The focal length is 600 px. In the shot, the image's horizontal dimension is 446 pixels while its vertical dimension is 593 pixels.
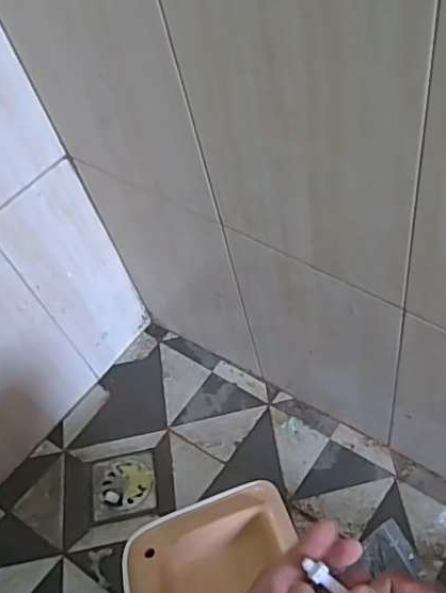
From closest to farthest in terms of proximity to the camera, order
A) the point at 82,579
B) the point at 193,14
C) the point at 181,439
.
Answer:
the point at 193,14
the point at 82,579
the point at 181,439

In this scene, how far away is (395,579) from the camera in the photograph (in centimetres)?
37.0

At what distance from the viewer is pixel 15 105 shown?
0.804 metres

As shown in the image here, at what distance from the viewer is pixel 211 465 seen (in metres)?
0.994

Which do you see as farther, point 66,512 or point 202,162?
point 66,512

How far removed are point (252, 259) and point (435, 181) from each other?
1.077 ft

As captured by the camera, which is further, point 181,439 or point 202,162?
point 181,439

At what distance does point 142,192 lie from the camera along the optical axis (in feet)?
2.730

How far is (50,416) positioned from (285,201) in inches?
25.15

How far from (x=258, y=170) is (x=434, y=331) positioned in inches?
9.93

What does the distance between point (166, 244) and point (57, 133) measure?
0.195m

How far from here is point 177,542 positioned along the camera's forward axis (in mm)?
609

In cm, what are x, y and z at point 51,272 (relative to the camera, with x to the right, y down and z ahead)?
(-24.3, -2.9, 95.5)

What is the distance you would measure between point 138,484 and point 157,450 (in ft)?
0.209

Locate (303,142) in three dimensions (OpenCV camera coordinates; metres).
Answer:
(0.075, -0.136, 0.553)

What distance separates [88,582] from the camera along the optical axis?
91.5cm

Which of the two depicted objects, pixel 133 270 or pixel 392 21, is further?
pixel 133 270

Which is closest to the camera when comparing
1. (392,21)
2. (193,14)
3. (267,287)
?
(392,21)

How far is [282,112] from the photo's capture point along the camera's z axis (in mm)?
546

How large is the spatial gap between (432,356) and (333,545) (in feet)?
1.122

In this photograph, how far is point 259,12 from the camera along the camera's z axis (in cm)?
49.2

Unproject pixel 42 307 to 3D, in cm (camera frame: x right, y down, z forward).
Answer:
(-26.0, 2.3, 96.1)

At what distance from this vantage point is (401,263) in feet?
1.905
